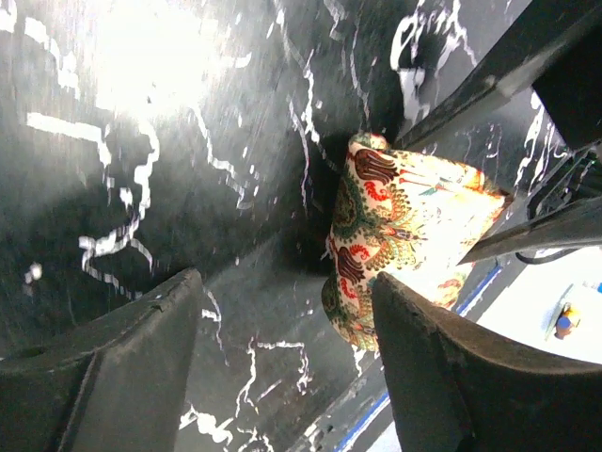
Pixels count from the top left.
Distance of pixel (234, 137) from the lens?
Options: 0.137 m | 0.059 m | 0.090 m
0.137 m
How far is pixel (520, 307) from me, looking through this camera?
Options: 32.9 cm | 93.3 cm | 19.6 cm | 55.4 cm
55.4 cm
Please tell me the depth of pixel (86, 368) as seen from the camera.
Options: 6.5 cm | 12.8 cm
6.5 cm
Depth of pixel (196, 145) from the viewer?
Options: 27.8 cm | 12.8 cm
12.8 cm
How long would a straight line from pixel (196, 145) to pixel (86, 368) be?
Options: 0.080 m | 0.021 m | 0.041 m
0.080 m
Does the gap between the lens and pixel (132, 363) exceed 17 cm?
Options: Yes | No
No
